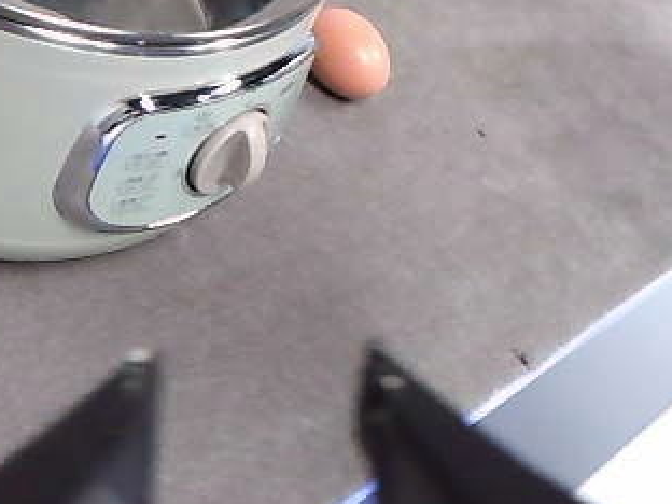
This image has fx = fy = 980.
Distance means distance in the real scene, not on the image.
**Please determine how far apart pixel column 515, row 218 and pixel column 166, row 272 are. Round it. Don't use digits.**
twenty-three centimetres

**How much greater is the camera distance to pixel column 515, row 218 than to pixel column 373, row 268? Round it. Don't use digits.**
eight centimetres

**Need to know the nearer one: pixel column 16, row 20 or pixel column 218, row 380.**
pixel column 16, row 20

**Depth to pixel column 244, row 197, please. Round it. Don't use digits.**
forty-eight centimetres

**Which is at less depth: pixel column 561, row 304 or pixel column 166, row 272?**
pixel column 166, row 272

